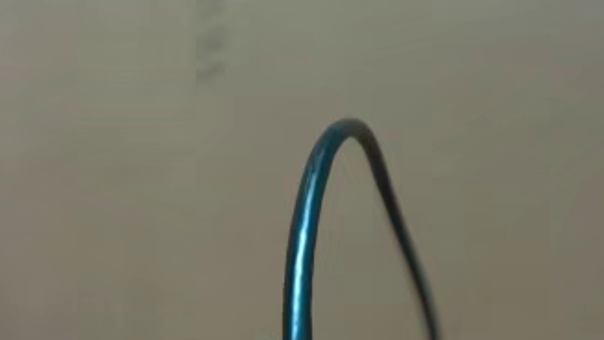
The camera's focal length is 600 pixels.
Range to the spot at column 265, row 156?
0.487 meters
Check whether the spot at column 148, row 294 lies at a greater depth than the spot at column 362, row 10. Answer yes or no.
yes
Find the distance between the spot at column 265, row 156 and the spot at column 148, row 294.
0.188 meters
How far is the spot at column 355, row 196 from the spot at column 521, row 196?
0.126 meters
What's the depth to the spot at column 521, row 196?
0.447 meters
